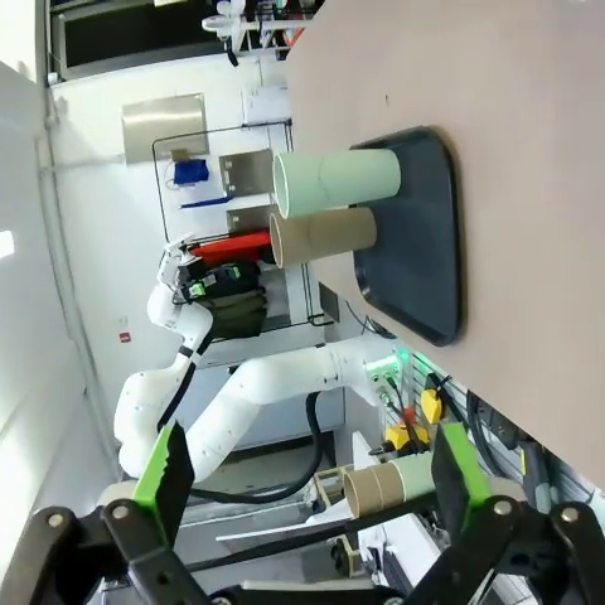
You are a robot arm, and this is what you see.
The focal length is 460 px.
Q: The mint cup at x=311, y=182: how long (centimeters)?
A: 16.9 centimeters
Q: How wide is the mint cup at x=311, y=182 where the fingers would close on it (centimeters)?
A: 7.1 centimeters
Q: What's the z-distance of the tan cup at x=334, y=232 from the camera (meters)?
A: 0.678 meters
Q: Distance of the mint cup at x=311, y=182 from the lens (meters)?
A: 0.541 meters
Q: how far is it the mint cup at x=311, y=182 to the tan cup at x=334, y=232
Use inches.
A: 5.8 inches
